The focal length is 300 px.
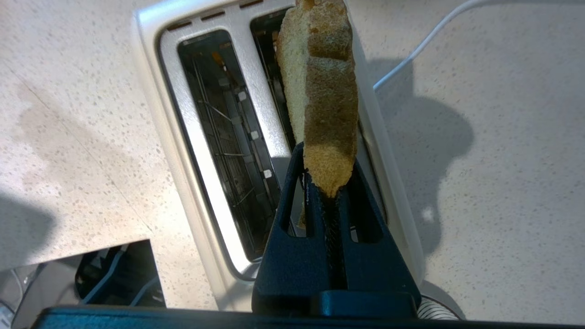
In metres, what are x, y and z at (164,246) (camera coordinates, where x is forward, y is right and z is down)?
(0.314, -0.137, 0.086)

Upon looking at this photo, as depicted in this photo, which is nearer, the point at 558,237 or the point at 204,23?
the point at 204,23

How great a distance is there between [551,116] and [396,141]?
0.18m

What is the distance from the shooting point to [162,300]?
1.063ft

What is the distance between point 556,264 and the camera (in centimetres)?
34.1

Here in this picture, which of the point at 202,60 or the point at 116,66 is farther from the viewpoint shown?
the point at 116,66

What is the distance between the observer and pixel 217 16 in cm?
16.0

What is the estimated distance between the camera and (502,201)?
1.101ft

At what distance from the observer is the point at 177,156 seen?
0.16 metres

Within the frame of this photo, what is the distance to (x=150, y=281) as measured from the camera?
0.32 m

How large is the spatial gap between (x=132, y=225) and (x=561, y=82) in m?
0.51

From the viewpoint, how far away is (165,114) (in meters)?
0.16

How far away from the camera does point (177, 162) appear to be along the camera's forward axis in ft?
0.52

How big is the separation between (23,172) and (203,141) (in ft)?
0.88

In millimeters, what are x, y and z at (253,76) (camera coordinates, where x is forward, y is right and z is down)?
(162, -21, -49)

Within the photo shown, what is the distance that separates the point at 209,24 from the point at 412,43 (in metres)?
0.26

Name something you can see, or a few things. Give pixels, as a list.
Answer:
- bread (322, 87)

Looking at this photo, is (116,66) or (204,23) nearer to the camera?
(204,23)
